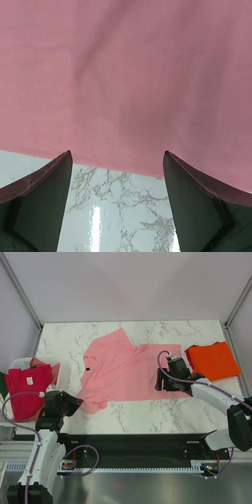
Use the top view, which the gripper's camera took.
tool tip to the pink hem at 120,66, distance please
(in meters)

0.081 m

